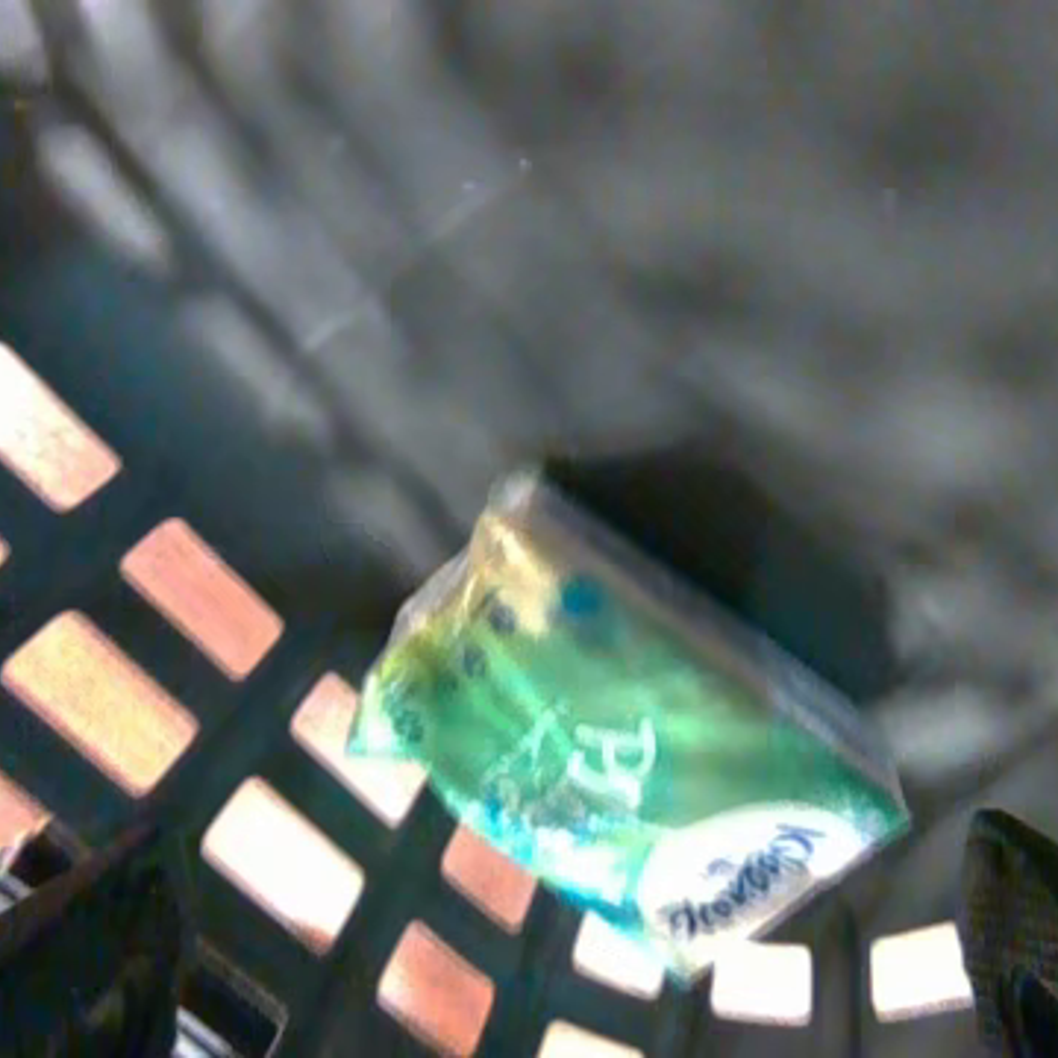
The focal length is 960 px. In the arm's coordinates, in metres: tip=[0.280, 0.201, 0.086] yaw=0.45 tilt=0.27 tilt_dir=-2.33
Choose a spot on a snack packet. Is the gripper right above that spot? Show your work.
Snack packet: at (627, 739)
Going straight down, the gripper lands at: (648, 635)
Offset right in the picture ≈ -0.002 m
Offset up in the picture ≈ -0.015 m
Picture right, in the arm's axes = (cos(yaw), sin(yaw)) = (cos(0.45), sin(0.45)) = (0.900, 0.435)
Picture up, in the arm's axes = (-sin(yaw), cos(yaw)) = (-0.435, 0.900)
Move = offset right * picture right + offset up * picture up = -0.002 * (0.900, 0.435) + (-0.015) * (-0.435, 0.900) = (0.005, -0.014) m
New position = tip + move = (0.280, 0.201) + (0.005, -0.014) = (0.285, 0.187) m
Length of the move = sqrt(0.005^2 + (-0.014)^2) = 0.015 m
Lined up (within 0.02 m)? 0.015 < 0.02, so yes
